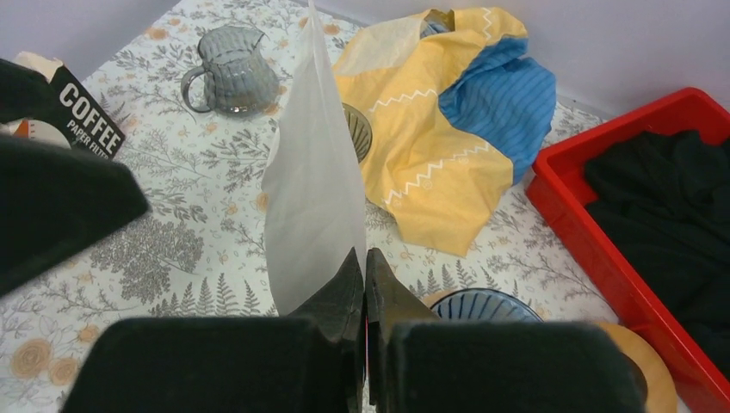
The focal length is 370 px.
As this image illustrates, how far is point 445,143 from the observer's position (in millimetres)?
475

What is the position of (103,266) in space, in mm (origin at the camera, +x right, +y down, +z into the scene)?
(-316, 66, 440)

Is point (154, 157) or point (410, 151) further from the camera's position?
point (154, 157)

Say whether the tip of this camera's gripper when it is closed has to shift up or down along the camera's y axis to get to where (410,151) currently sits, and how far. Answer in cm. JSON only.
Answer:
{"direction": "up", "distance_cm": 9.1}

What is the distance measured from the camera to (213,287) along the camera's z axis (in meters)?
0.434

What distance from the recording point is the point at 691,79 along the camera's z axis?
51.2cm

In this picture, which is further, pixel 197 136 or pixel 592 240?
pixel 197 136

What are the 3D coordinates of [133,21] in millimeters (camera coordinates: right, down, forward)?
(-410, -332, 643)

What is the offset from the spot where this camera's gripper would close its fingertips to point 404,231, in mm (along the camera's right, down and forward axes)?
(42, 5, 282)

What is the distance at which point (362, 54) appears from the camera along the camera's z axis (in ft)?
1.897

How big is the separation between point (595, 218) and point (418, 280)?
24.1 centimetres

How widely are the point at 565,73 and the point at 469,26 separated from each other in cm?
18.9

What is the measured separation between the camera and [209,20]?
646 millimetres

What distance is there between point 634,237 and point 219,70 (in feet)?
1.842

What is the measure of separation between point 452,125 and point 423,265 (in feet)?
0.670

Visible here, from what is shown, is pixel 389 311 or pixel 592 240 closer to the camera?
pixel 389 311

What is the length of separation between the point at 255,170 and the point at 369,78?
210 millimetres

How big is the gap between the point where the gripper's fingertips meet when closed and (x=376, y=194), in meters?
0.287

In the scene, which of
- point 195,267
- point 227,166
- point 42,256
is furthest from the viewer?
point 227,166

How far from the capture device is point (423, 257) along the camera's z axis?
0.461 m

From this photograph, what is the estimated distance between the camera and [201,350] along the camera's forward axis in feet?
0.105

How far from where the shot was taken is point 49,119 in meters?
0.403

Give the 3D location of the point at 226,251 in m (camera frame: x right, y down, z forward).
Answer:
(-0.174, 0.050, 0.455)

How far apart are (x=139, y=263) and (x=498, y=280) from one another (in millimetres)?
434

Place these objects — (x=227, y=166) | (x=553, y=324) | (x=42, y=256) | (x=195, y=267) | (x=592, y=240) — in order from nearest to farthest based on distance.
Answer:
(x=553, y=324) → (x=42, y=256) → (x=592, y=240) → (x=195, y=267) → (x=227, y=166)

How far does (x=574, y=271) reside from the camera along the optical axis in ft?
1.511

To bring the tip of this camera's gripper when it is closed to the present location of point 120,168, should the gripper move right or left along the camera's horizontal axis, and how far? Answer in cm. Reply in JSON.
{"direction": "left", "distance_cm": 4.6}
